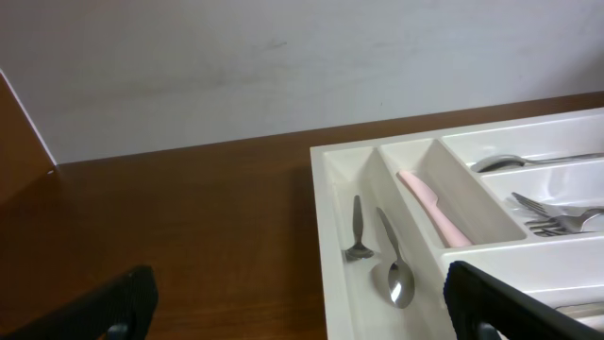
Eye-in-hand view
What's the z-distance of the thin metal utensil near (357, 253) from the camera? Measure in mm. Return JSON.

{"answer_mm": 312}

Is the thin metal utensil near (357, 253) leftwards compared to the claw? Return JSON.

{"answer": false}

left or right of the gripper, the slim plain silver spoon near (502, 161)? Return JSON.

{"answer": "right"}

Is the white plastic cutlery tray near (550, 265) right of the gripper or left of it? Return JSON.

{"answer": "right"}

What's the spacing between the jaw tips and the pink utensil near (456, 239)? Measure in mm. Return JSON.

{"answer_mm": 261}

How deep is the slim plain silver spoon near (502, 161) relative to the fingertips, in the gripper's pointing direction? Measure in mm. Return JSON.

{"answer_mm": 304}

